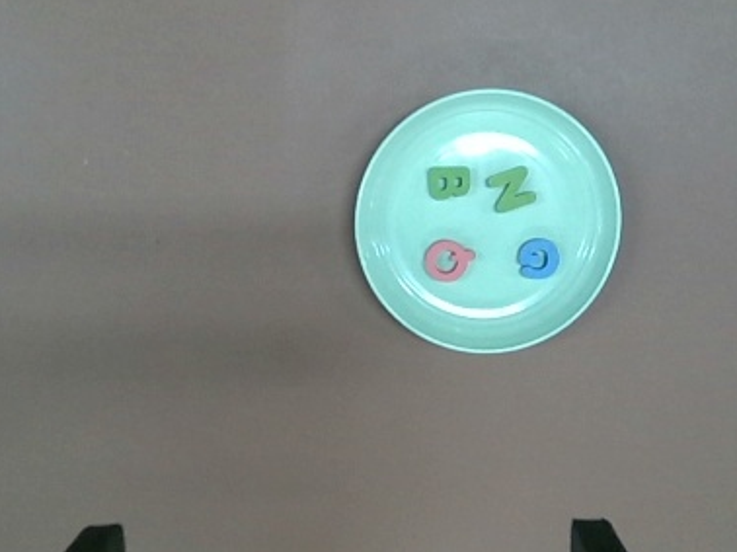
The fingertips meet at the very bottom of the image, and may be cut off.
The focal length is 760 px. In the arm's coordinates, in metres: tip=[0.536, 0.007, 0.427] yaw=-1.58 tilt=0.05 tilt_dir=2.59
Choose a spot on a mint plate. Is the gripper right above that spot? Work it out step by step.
Mint plate: pixel (492, 131)
Going straight down, the gripper lands at: (392, 251)
Offset right in the image ≈ 0.076 m
Offset up in the image ≈ 0.090 m
Image right, in the arm's axes = (cos(yaw), sin(yaw)) = (cos(-1.58), sin(-1.58)) = (-0.009, -1.000)
Image up, in the arm's axes = (-sin(yaw), cos(yaw)) = (1.000, -0.009)
Move = offset right · image right + offset up · image up = 0.076 · (-0.009, -1.000) + 0.090 · (1.000, -0.009) = (0.089, -0.077) m
Goal = tip + move = (0.536, 0.007) + (0.089, -0.077) = (0.625, -0.070) m
Length of the move = √(0.089² + (-0.077)²) = 0.118 m
Lined up (within 0.02 m)? 0.118 ≥ 0.02, so no
